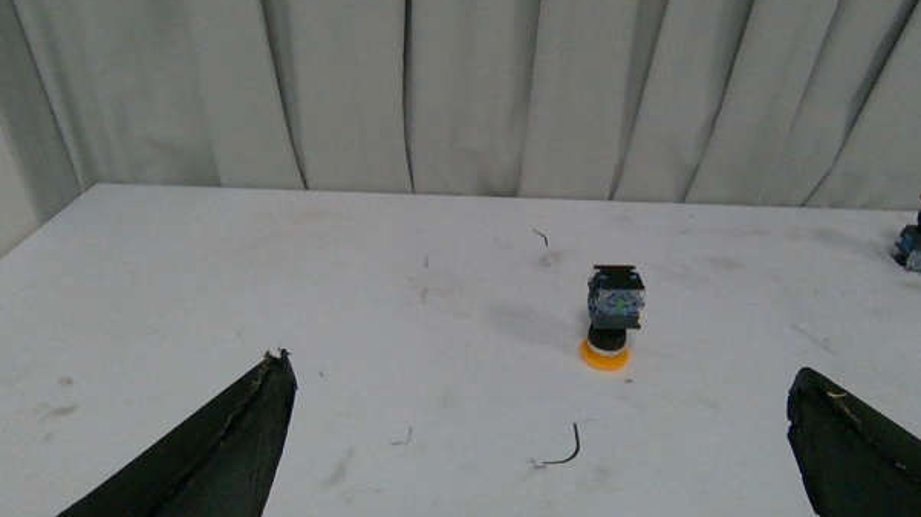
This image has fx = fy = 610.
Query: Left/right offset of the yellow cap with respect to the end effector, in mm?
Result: 81 millimetres right
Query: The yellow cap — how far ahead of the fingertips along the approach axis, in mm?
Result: Approximately 282 millimetres
